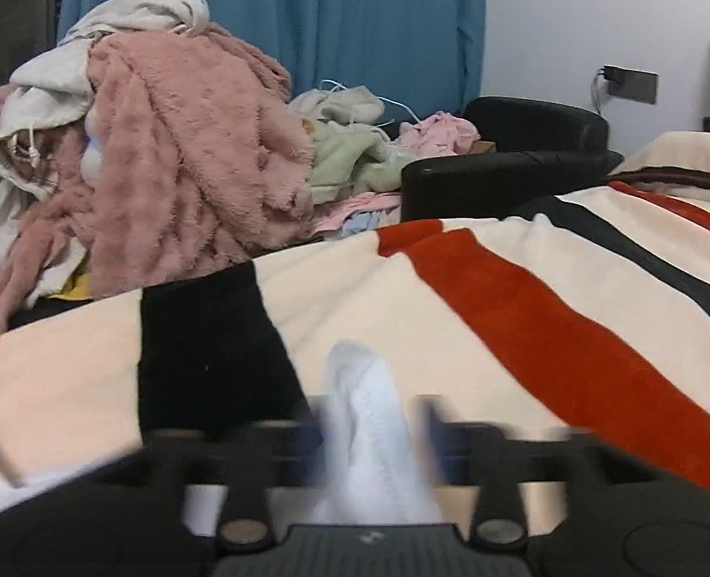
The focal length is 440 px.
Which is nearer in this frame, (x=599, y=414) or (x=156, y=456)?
(x=156, y=456)

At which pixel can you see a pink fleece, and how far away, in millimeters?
(171, 172), 660 millimeters

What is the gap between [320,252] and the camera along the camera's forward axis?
36.0cm

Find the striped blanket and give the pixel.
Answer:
(571, 313)

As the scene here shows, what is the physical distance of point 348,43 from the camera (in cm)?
126.5

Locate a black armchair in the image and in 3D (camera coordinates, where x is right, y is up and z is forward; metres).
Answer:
(513,166), at (0.312, 0.244, 0.804)

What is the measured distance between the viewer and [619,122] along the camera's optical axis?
1036 mm

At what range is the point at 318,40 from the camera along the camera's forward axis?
1218 mm

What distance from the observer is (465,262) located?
1.129ft

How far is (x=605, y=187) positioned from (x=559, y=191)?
1.120 ft

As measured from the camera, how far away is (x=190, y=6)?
2.504 feet

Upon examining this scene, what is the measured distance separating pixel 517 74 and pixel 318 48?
2.305 ft

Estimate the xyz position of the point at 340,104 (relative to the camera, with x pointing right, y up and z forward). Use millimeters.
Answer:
(-44, 501, 1120)

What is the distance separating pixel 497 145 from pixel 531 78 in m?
0.30

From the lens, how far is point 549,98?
125.2cm

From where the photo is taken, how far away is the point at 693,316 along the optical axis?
10.62 inches

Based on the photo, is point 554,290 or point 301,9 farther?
point 301,9

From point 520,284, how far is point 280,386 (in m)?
0.20

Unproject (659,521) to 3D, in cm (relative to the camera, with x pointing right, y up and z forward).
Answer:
(4.6, -3.5, 4.7)

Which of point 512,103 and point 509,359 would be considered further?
point 512,103
